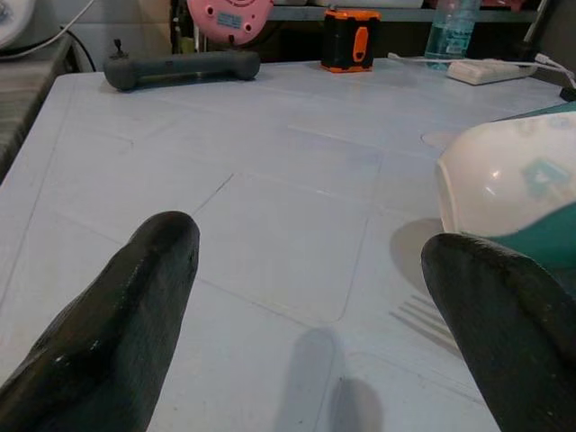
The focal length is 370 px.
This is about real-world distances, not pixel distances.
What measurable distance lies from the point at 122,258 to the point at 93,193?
208 millimetres

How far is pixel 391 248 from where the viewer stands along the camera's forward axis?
0.696ft

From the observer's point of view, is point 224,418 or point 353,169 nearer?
point 224,418

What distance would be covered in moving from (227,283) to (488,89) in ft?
1.81

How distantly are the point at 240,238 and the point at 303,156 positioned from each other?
0.13 meters

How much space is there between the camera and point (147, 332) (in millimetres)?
66

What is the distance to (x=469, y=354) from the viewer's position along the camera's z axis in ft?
0.27

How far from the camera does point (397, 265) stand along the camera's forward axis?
20.0 cm

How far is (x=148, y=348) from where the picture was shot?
6.7 cm

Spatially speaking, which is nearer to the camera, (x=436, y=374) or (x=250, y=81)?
(x=436, y=374)

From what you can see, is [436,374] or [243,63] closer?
[436,374]

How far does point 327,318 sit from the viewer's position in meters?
0.17

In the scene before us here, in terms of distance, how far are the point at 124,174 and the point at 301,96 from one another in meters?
0.26

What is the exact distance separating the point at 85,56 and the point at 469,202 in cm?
83.2

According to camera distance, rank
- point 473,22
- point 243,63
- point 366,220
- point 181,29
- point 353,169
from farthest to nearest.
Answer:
point 473,22
point 181,29
point 243,63
point 353,169
point 366,220

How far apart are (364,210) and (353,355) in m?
0.12

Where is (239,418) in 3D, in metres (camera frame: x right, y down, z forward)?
(-0.018, 0.073, 0.128)

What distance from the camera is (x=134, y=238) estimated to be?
0.08 meters

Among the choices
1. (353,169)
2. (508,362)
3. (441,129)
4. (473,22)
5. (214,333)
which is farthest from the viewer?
(473,22)

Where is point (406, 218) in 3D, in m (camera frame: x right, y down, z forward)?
(0.078, 0.002, 0.240)

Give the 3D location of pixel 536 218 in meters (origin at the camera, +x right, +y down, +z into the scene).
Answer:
(0.099, 0.001, 0.143)

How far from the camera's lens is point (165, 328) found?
7.6cm

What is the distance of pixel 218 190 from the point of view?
260mm
